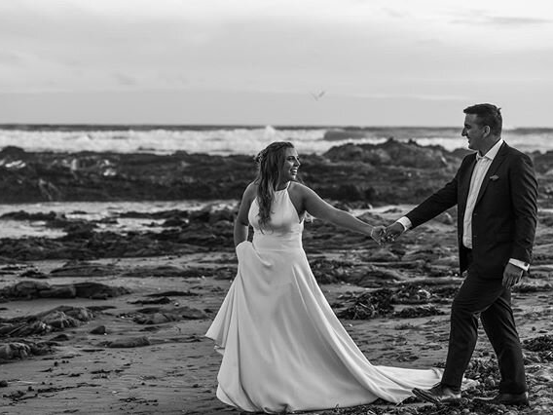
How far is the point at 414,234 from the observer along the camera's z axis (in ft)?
58.7

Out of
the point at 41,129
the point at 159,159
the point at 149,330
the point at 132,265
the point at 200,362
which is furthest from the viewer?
the point at 41,129

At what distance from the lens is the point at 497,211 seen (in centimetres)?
595

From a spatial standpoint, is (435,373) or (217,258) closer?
(435,373)

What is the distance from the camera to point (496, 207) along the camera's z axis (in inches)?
235

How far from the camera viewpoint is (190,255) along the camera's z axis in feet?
54.6

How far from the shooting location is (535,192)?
19.6 ft

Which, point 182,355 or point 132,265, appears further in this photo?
point 132,265

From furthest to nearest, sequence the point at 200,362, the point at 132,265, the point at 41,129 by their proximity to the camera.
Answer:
the point at 41,129
the point at 132,265
the point at 200,362

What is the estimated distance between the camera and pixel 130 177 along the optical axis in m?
31.9

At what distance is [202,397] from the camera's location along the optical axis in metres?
6.94

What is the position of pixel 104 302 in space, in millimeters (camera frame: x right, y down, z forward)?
(-2068, 1142, 11717)

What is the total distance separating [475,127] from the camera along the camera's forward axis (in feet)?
19.9

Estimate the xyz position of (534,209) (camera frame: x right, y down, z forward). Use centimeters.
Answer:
(157, 1, 593)

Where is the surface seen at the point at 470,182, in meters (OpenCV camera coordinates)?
(1.24, -0.16, 6.20)

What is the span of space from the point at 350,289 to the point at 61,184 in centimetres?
1923

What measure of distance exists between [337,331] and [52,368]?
9.23 ft

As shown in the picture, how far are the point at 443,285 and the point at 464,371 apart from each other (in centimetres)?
578

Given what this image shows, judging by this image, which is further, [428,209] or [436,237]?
[436,237]

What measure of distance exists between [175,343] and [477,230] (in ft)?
13.1

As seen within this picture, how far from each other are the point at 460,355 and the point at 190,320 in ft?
15.7

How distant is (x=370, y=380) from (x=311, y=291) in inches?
28.0

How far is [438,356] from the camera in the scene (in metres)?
7.96
